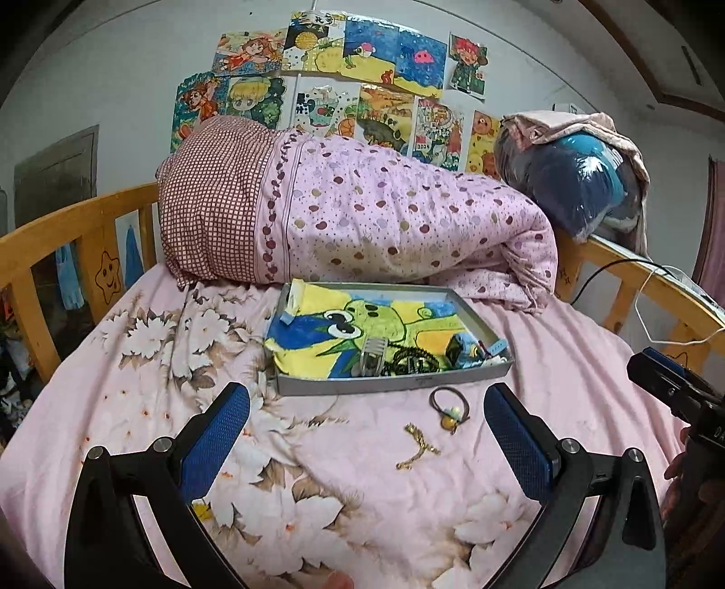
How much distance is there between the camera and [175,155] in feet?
1.54

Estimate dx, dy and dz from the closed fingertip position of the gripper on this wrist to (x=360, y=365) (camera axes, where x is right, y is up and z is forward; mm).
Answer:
(-4, -39, 204)

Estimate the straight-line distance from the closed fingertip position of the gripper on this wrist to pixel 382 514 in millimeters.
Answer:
161

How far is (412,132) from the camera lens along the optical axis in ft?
3.54

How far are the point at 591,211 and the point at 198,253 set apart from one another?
2.880 ft

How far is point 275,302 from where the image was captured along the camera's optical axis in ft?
1.62

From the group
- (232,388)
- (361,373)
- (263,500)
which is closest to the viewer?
(232,388)

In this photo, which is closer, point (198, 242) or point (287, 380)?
point (287, 380)

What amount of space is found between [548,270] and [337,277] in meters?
0.49

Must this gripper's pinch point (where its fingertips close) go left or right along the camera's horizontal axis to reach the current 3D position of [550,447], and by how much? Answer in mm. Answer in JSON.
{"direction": "right", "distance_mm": 55}

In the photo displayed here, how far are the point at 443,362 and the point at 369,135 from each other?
1046mm

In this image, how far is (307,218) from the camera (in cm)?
47.4

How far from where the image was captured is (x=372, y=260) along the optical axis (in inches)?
20.30

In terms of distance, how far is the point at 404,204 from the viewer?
0.50 m

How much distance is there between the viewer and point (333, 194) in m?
0.51

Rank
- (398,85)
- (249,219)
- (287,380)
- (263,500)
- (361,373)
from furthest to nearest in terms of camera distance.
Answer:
(398,85) > (249,219) > (361,373) > (287,380) > (263,500)

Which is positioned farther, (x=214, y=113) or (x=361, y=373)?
(x=214, y=113)

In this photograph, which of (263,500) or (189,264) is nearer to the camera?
(263,500)

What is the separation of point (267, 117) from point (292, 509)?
1.23 metres

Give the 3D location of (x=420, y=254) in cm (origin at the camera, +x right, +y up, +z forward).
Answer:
(10.6, 9.7, 51.5)

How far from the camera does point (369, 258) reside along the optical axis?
0.51 m

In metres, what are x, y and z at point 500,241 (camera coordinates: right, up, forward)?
(0.291, 0.138, 0.536)

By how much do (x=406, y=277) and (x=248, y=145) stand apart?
0.45 metres

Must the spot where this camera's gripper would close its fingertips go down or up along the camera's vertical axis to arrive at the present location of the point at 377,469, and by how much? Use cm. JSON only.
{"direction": "down", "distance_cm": 12.7}

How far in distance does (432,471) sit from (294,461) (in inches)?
5.51

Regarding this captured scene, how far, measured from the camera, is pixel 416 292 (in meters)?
0.57

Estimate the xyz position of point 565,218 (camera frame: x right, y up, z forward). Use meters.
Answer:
(0.500, 0.217, 0.534)
